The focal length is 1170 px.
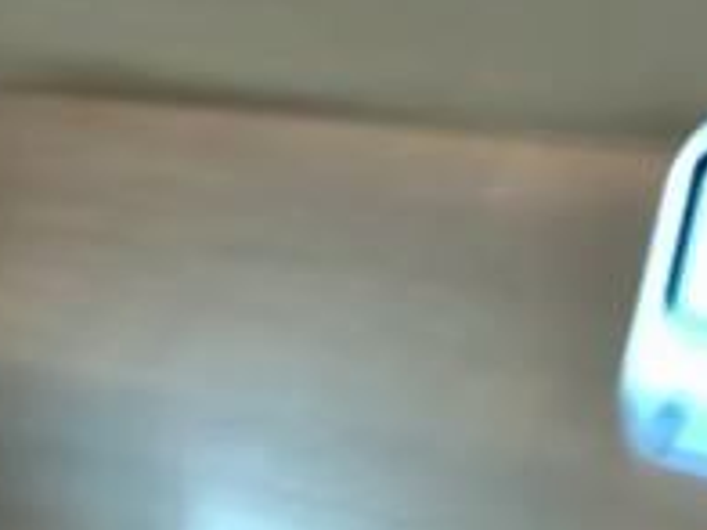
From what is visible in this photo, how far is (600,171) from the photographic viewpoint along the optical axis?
60.1 cm

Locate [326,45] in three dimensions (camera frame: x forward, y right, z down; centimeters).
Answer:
(68.2, -1.7, -12.4)

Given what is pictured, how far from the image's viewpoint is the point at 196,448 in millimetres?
594

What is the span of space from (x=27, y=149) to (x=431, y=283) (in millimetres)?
339

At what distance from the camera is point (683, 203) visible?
1.557 feet

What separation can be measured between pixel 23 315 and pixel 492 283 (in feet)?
0.964

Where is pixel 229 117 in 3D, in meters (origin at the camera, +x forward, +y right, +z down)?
(0.735, -0.078, -0.091)

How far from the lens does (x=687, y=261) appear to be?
0.472 meters

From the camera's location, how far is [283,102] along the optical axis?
72.4 cm

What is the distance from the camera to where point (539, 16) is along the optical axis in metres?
0.603

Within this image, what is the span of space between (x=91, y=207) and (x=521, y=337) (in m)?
0.309

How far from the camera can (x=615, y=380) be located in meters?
0.530

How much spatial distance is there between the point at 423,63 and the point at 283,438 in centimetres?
22.6

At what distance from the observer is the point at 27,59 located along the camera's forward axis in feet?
2.661

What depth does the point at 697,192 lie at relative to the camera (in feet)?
1.567

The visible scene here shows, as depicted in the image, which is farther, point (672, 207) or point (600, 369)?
point (600, 369)

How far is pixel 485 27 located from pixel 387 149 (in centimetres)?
8.7

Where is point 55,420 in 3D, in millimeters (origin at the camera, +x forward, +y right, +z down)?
(642, -167, 87)

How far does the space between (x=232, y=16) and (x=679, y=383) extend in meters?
0.354
